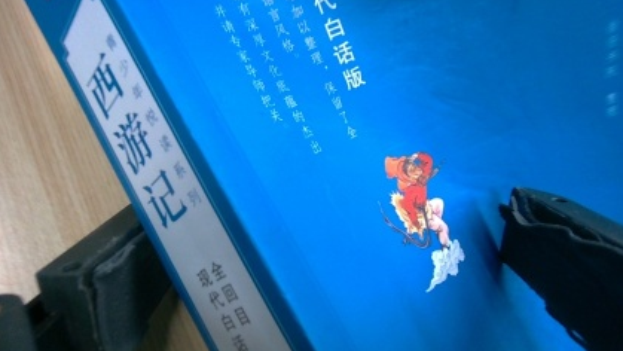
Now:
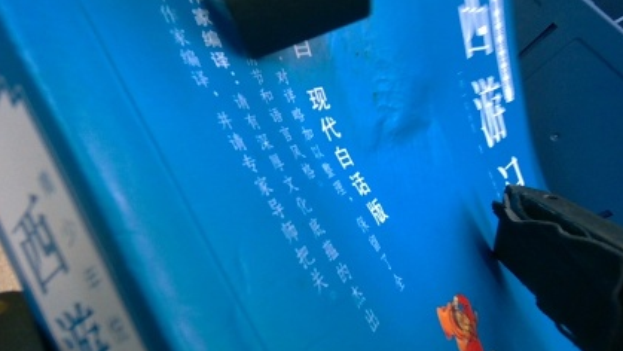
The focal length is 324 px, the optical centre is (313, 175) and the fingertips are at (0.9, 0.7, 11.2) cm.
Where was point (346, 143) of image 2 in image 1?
[358, 64]
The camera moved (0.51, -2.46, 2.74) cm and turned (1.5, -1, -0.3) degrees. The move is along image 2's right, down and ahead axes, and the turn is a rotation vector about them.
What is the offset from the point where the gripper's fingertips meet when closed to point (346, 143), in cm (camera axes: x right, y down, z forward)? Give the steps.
In image 1: (358, 64)
Lens distortion: small
Without the rotation = (358, 64) rotated by (-1.5, 1, 0.3) degrees = (364, 73)
Parallax in y = 73 − 143 = -70 px
Pixels from centre = 73 − 175 = -102 px
Depth = (focal length × move down − pixels from centre × move ahead) ÷ parallax = (324 × (-2.46) − (-102) × 2.74) ÷ (-70) = (-797.04 − (-279.48)) ÷ (-70) = -517.56 ÷ (-70) = 7.4 cm
Right of the camera = (x − centre x) × depth ÷ focal length = (346 − 313) × 7.4 ÷ 324 = 0.8 cm
Down from the camera = (y − centre y) × depth ÷ focal length = (143 − 175) × 7.4 ÷ 324 = -0.7 cm
From the fingertips = (right, down, depth) − fingertips = (0.8, -0.7, 7.4) − (0.9, 0.7, 11.2) = (-0.1, -1.4, -3.8) cm
Between the fingers? no
